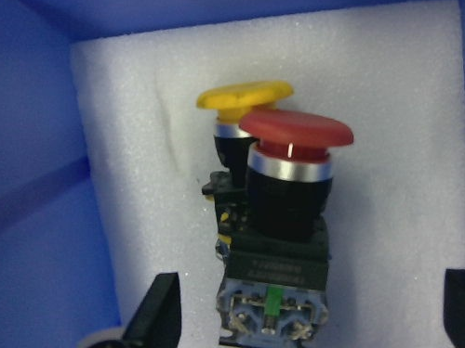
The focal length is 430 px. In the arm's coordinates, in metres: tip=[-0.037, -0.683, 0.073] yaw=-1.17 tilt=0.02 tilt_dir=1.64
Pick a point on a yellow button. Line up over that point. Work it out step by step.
Yellow button: at (233, 101)
Going straight down, the gripper lands at: (308, 281)
Error right in the picture ~ -0.027 m
Error up in the picture ~ 0.067 m
Picture right, in the arm's axes = (cos(yaw), sin(yaw)) = (cos(-1.17), sin(-1.17)) = (0.390, -0.921)
Picture up, in the arm's axes = (-sin(yaw), cos(yaw)) = (0.921, 0.390)
Move = error right * picture right + error up * picture up = -0.027 * (0.390, -0.921) + 0.067 * (0.921, 0.390) = (0.051, 0.051) m
New position = tip + move = (-0.037, -0.683) + (0.051, 0.051) = (0.014, -0.632) m
Length of the move = sqrt(0.051**2 + 0.051**2) = 0.072 m
Lined up before the move (within 0.02 m)? 0.072 >= 0.02, so no
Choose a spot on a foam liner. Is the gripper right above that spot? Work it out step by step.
Foam liner: at (378, 69)
Going straight down, the gripper lands at: (308, 281)
Error right in the picture ~ 0.033 m
Error up in the picture ~ 0.078 m
Picture right, in the arm's axes = (cos(yaw), sin(yaw)) = (cos(-1.17), sin(-1.17)) = (0.390, -0.921)
Picture up, in the arm's axes = (-sin(yaw), cos(yaw)) = (0.921, 0.390)
Move = error right * picture right + error up * picture up = 0.033 * (0.390, -0.921) + 0.078 * (0.921, 0.390) = (0.085, 0.000) m
New position = tip + move = (-0.037, -0.683) + (0.085, 0.000) = (0.048, -0.683) m
Length of the move = sqrt(0.085**2 + 0.000**2) = 0.085 m
Lined up (within 0.02 m)? 0.085 >= 0.02, so no
